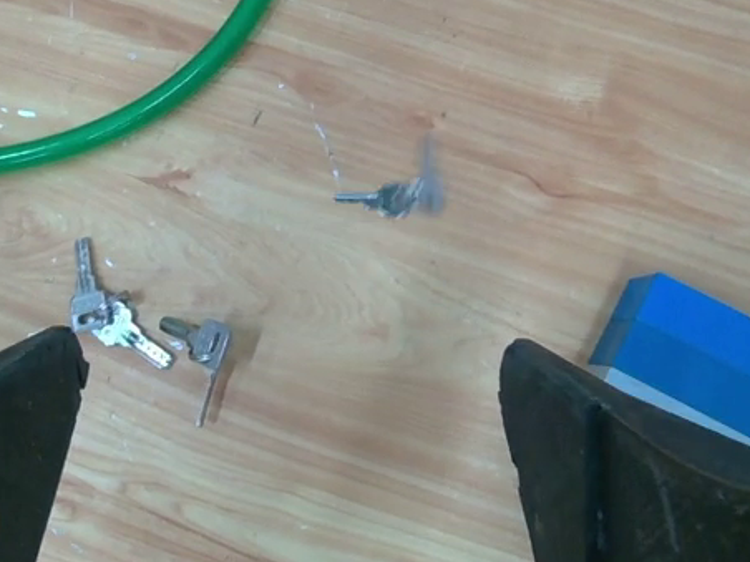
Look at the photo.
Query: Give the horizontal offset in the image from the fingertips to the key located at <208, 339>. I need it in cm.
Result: Looks like 3.7 cm left.
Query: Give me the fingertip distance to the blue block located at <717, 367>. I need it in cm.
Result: I'd put it at 17.9 cm.
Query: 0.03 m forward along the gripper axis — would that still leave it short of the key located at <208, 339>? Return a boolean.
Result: true
